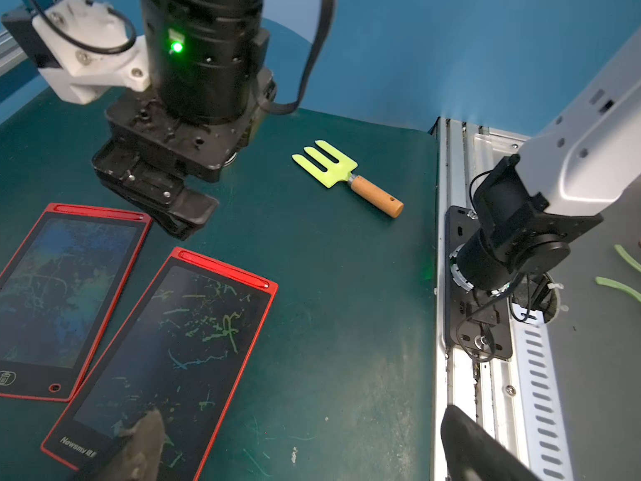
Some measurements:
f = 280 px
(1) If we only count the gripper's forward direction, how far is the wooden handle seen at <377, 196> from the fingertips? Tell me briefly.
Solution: About 31.4 centimetres, forward only.
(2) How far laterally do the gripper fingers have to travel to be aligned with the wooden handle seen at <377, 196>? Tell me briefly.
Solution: 10.5 centimetres to the right or so.
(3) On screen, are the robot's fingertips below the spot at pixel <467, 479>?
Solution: No.
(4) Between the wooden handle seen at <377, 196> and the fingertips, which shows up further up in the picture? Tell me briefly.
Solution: In the picture, the wooden handle seen at <377, 196> appears further up.
